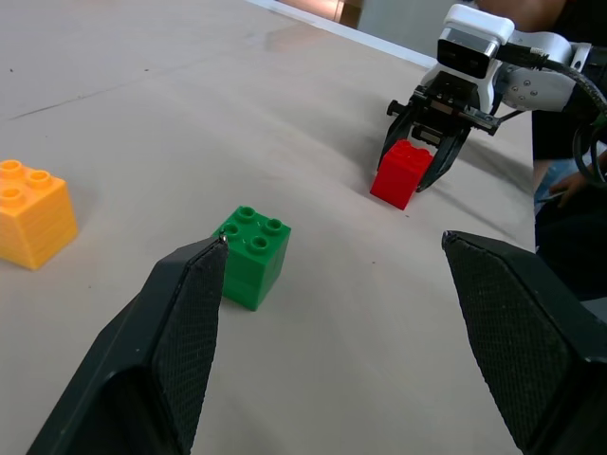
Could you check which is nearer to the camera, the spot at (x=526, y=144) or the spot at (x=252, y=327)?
The spot at (x=252, y=327).

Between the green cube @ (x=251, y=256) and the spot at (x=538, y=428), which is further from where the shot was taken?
The green cube @ (x=251, y=256).

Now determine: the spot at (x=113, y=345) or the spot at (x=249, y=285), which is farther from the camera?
The spot at (x=249, y=285).

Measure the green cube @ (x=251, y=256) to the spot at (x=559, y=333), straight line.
Roughly 13 cm.

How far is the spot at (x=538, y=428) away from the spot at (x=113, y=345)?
Roughly 7 cm.

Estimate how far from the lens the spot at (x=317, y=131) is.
Roughly 36 cm.

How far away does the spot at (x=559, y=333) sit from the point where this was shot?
Roughly 6 cm.

